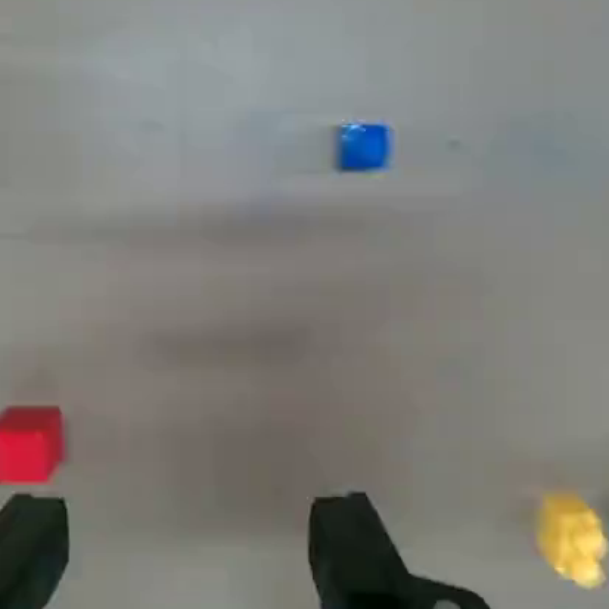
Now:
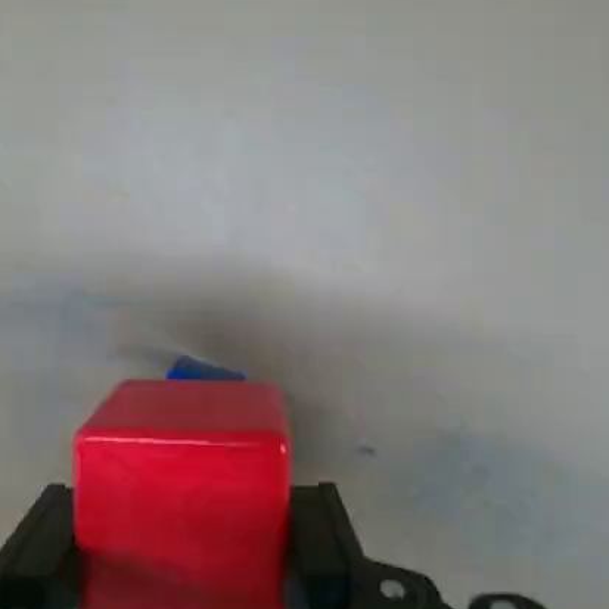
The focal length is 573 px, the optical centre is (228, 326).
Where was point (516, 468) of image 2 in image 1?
[542, 123]
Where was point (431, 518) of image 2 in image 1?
[501, 170]
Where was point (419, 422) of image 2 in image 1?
[480, 117]
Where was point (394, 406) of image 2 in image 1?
[463, 112]
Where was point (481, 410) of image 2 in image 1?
[513, 97]
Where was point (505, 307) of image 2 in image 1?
[511, 30]
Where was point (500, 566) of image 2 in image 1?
[547, 184]
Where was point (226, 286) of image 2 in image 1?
[351, 77]
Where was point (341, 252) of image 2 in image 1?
[409, 33]
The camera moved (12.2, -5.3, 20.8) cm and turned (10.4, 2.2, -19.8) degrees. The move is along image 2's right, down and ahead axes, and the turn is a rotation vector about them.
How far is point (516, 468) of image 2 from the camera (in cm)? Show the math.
In image 1: (542, 123)
Lens distortion: small
Corrected for the turn = (542, 123) rotated by (-10.4, -2.2, 19.8) degrees = (536, 342)
Disparity in y = 342 - 468 = -126 px
Pixels from centre = 342 - 326 = 16 px
Depth = (focal length * move down - pixels from centre * move ahead) / disparity = (573 * (-5.3) - 16 * 20.8) / (-126) = (-3036.9 - 332.8) / (-126) = -3369.7 / (-126) = 26.7 cm
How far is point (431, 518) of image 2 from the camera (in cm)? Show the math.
In image 1: (501, 170)
Lens distortion: small
Corrected for the turn = (501, 170) rotated by (-10.4, -2.2, 19.8) degrees = (488, 371)
Disparity in y = 371 - 518 = -147 px
Pixels from centre = 371 - 326 = 45 px
Depth = (focal length * move down - pixels from centre * move ahead) / disparity = (573 * (-5.3) - 45 * 20.8) / (-147) = (-3036.9 - 936) / (-147) = -3972.9 / (-147) = 27.0 cm
